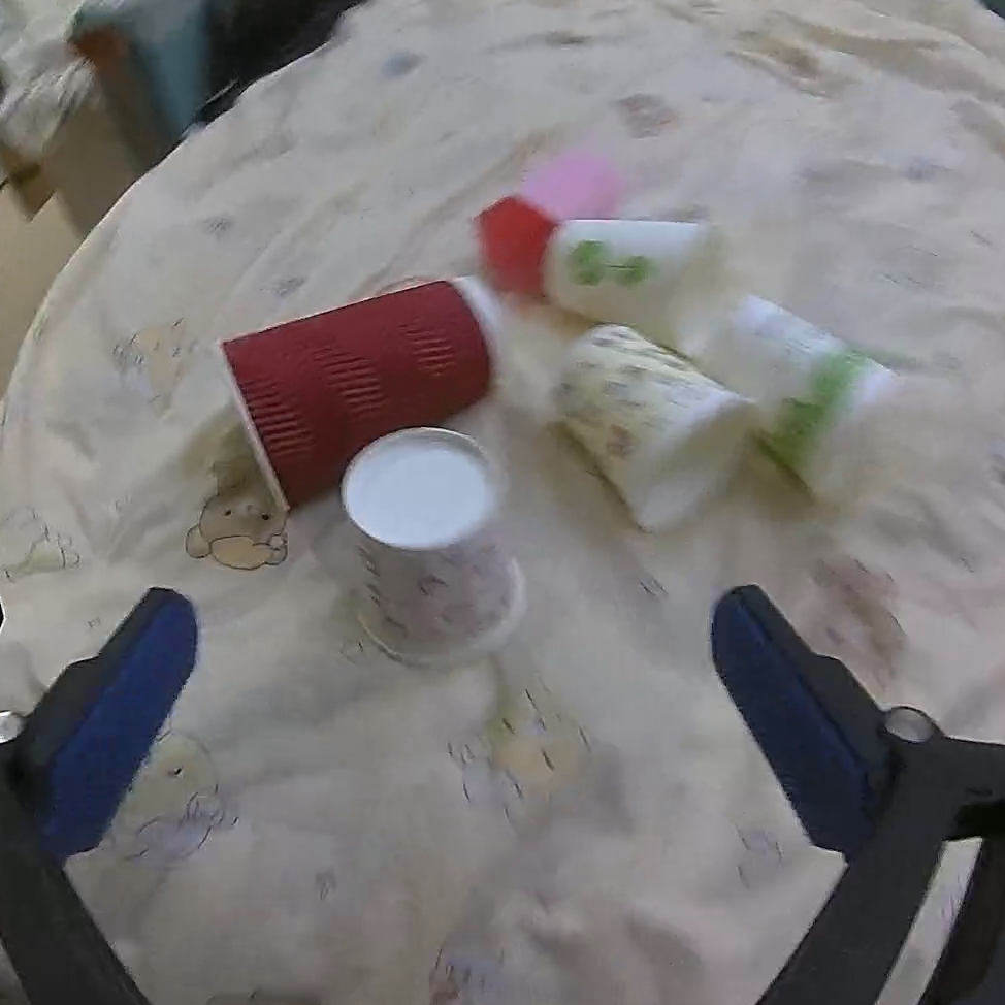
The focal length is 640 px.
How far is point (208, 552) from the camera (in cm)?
28.7
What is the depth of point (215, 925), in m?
0.167
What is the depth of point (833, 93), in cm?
49.2
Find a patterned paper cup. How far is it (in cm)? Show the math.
Location: (433, 548)
Edges: (362, 563), (499, 530)
Size in pixels = √((499 - 362)² + (563 - 530)²) = 141 px
Actual size ≈ 4.8 cm
Depth = focal length · actual size / size in pixels = 640 · 4.8 / 141 = 21.8 cm
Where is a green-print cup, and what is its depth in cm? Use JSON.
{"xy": [629, 269], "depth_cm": 30.0}
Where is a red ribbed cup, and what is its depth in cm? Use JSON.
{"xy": [366, 378], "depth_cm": 27.7}
